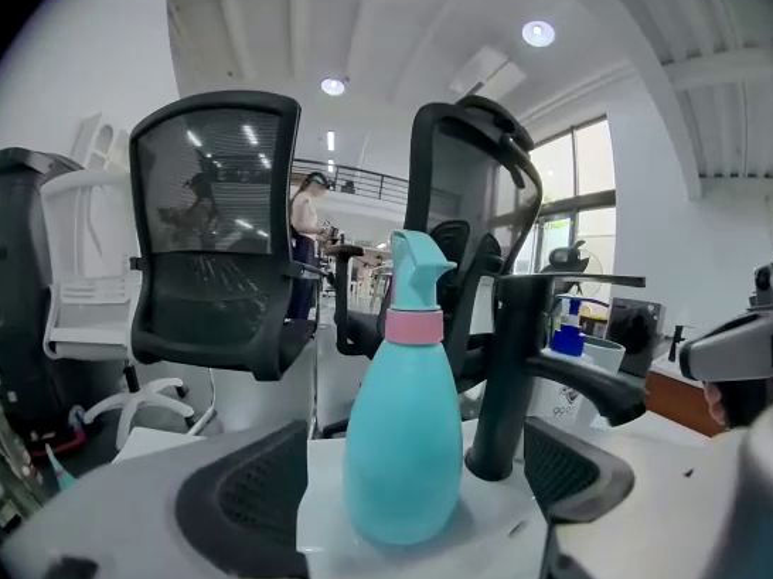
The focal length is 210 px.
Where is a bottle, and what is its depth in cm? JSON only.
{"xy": [402, 445], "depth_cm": 9.4}
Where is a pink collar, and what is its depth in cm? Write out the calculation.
Pixel: (416, 327)
Edge pixels: (385, 327), (442, 327)
Apparent span = 442 − 385 = 57 px
Actual span ≈ 2.8 cm
Distance from the camera = focal length × actual span ÷ apparent span = 210 × 2.8 ÷ 57 = 10.3 cm
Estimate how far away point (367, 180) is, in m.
4.910
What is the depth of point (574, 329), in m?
0.174
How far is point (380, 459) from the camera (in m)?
0.088
